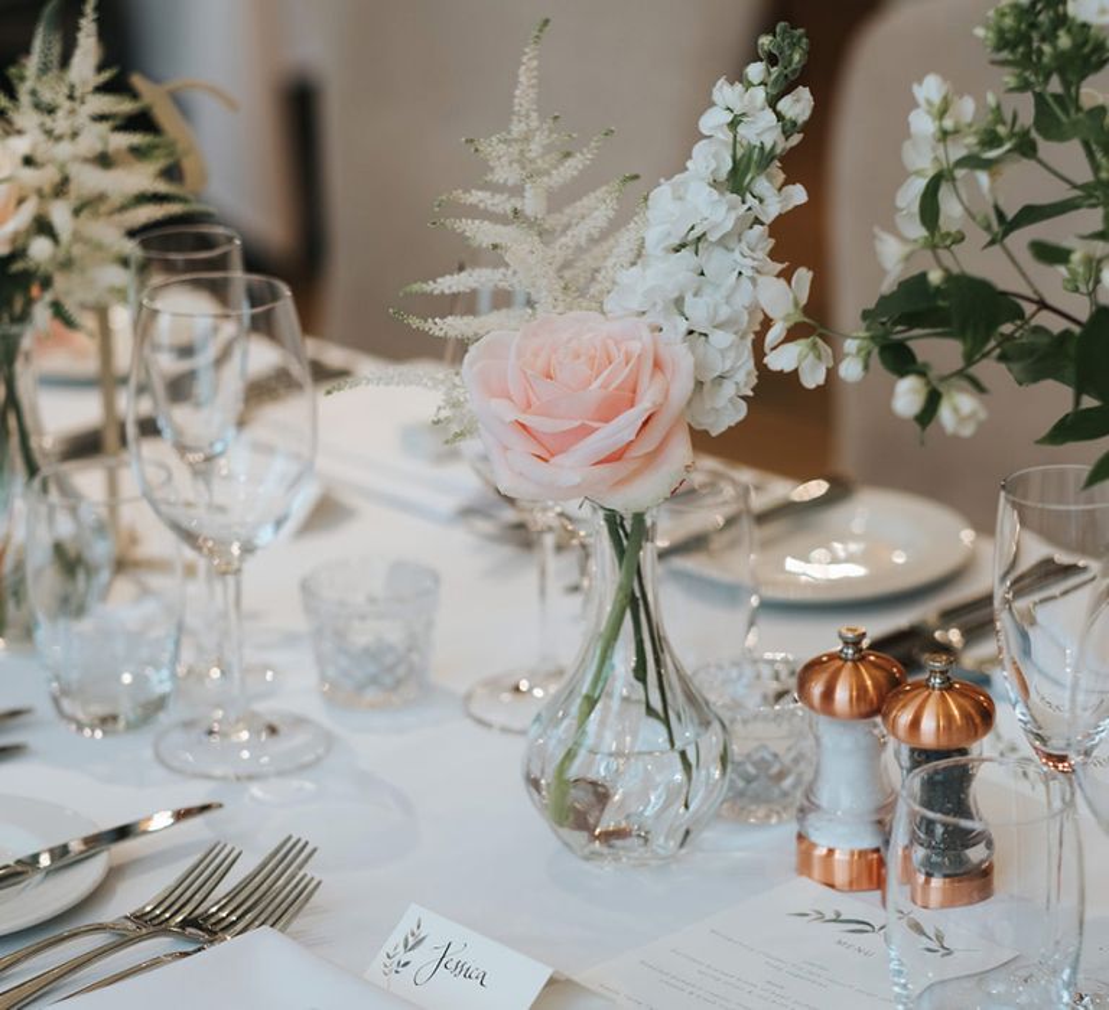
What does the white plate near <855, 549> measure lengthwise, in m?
About 0.145 m.
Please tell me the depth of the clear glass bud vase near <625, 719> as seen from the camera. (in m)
About 1.056 m.
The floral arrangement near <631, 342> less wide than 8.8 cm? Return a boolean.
False
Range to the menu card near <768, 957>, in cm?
About 100.3 cm.
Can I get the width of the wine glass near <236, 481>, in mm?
About 73 mm.
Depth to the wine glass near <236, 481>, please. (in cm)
About 119.7 cm.
